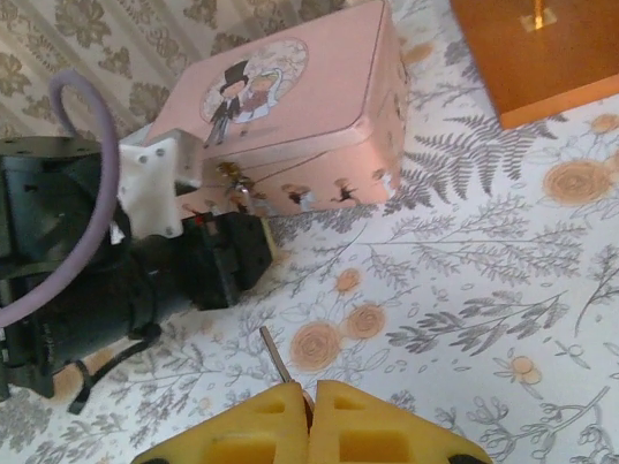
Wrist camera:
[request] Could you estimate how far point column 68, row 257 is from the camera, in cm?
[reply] Approximately 20.3 cm.
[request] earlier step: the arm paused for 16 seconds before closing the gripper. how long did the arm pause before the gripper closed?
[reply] 16 seconds
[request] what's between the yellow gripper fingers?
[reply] a thin stick
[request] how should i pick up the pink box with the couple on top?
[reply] hold it by its sides and keep it level so the lid doesn't come open.
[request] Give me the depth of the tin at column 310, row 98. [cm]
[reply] Approximately 35.9 cm.
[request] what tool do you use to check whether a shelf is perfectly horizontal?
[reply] a spirit level
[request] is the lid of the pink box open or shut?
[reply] the lid is shut.
